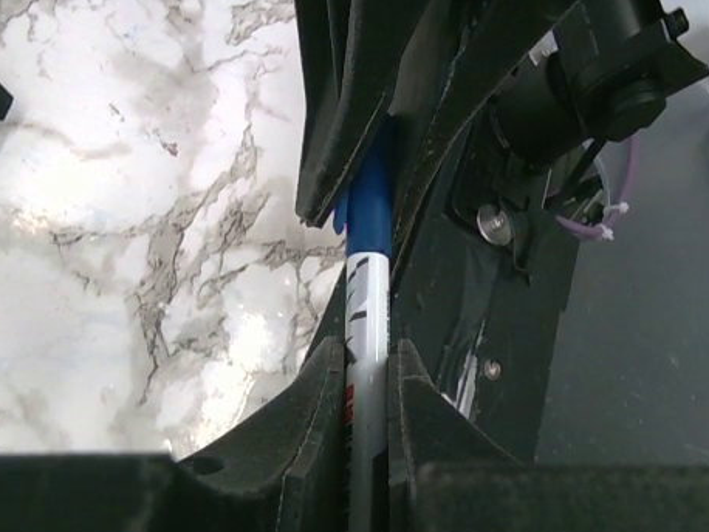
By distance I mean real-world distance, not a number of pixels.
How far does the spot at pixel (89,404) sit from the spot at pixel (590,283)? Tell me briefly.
Best guess: 33.9 centimetres.
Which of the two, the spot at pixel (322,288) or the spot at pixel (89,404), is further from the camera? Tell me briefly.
The spot at pixel (322,288), it's more distant.
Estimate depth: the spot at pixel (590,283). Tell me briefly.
Around 43.6 centimetres.
